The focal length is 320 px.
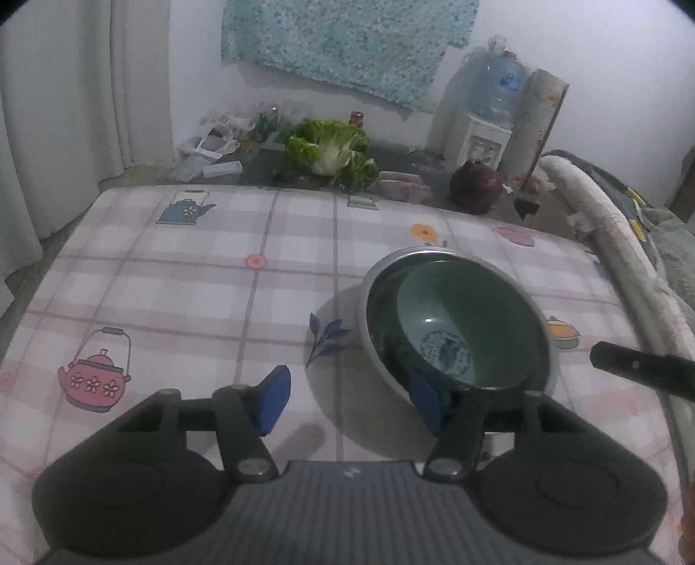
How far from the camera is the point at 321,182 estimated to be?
20.41 inches

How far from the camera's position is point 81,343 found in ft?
0.67

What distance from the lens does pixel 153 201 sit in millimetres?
342

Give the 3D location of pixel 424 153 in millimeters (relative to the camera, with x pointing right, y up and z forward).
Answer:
(473, 901, 1871)

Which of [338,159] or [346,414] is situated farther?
[338,159]

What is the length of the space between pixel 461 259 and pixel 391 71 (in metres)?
1.78

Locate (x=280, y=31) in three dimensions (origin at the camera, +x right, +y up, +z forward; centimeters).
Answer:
(-37.9, 145.2, 130.9)

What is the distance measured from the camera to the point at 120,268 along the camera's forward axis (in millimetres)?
265

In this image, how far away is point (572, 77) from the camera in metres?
1.29

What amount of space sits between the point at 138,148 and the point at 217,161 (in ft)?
1.48

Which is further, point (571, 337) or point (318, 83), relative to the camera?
point (318, 83)

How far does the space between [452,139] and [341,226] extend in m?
1.73

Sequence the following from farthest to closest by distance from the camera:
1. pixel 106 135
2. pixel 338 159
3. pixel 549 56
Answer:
pixel 549 56 > pixel 106 135 > pixel 338 159

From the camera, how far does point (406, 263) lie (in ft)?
0.86

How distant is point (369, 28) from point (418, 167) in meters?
1.38

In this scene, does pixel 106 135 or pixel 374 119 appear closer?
pixel 106 135

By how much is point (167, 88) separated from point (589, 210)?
63.52 inches

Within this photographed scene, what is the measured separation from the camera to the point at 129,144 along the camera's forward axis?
121.8cm

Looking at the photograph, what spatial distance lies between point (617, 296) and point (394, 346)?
1.494 feet

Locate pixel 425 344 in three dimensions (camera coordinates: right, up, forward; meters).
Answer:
(0.061, -0.039, 0.257)

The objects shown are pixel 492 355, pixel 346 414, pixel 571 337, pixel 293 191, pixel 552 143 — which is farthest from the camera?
pixel 552 143

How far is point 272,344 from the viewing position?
0.801 feet

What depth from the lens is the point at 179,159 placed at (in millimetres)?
1380
